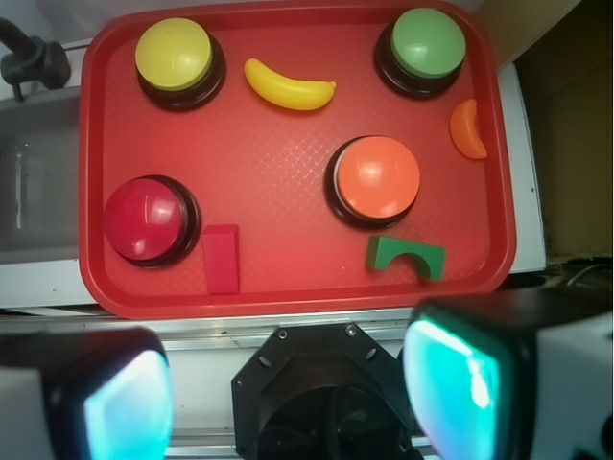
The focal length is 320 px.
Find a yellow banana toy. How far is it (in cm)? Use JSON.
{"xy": [288, 88], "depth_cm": 29.3}
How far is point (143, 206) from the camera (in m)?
0.263
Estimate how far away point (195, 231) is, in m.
0.290
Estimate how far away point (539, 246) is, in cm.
31.7
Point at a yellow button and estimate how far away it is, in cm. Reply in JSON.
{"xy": [175, 55], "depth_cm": 27.6}
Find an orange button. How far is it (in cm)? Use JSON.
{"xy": [377, 176], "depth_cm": 26.8}
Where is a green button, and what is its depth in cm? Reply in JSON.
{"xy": [430, 43], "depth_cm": 27.7}
